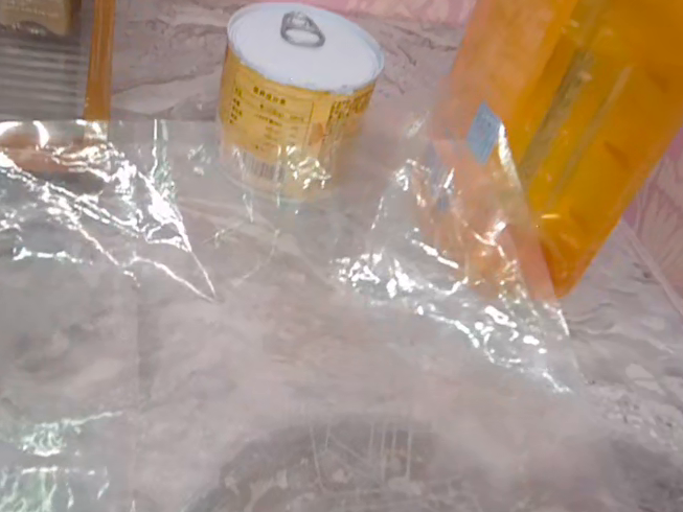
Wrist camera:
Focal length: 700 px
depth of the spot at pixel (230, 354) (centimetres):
27
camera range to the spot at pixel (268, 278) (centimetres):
31
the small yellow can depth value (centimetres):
32
